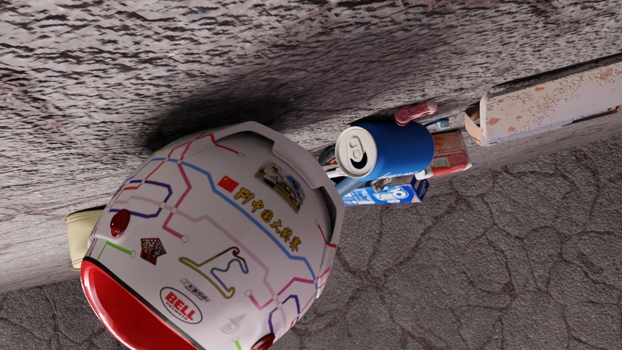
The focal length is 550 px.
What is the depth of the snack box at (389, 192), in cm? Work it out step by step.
Edges: (345, 194), (427, 190)
True size ≈ 18.2 cm
Size in the image = sqrt((427 - 345)^2 + (194 - 190)^2) = 82 px
Distance from the camera = focal length * true size / size in the image = 550 * 18.2 / 82 = 122.1 cm
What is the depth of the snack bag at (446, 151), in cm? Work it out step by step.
Edges: (415, 176), (470, 163)
True size ≈ 10.7 cm
Size in the image = sqrt((470 - 415)^2 + (176 - 163)^2) = 57 px
Distance from the camera = focal length * true size / size in the image = 550 * 10.7 / 57 = 103.2 cm
